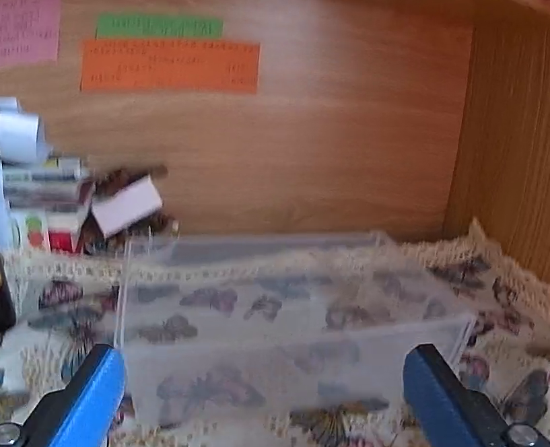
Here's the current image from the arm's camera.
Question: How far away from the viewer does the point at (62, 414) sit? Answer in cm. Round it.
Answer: about 8 centimeters

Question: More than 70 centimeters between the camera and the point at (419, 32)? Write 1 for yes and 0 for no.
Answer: 0

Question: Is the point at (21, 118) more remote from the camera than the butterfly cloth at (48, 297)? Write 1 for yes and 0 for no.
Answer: 0

